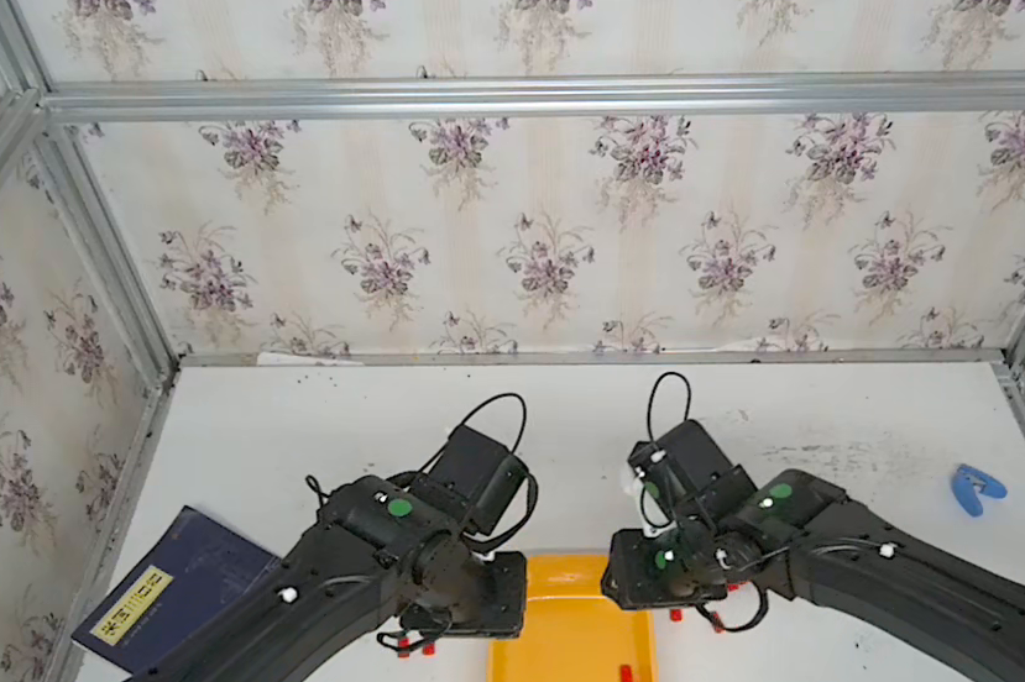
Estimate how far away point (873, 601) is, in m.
0.558
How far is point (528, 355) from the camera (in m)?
1.263
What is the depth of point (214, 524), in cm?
102.3
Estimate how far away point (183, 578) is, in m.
0.994
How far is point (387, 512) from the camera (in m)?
0.574
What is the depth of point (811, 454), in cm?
113.4
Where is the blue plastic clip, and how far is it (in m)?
(971, 484), 1.083 m
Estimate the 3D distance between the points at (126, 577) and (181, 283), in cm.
40.2
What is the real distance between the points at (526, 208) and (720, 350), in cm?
35.1
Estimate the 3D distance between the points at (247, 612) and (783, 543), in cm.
33.3
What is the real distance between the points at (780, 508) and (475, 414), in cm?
23.0
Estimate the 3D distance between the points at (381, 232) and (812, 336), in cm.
60.3
